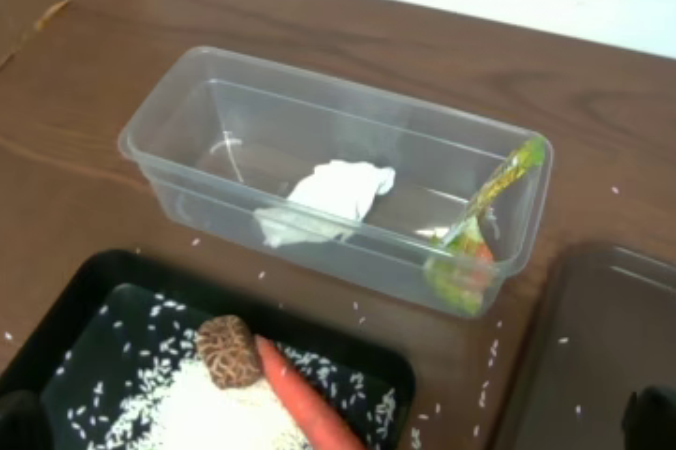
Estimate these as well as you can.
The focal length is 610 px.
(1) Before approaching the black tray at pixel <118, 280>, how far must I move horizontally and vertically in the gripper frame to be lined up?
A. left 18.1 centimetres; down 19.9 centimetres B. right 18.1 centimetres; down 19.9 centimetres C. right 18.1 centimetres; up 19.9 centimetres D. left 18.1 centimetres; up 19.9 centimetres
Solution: A.
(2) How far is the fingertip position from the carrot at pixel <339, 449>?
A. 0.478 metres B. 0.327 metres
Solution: B.
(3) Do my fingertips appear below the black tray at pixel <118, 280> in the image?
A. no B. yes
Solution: B.
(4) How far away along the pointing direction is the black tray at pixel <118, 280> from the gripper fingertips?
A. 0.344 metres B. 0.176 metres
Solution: A.
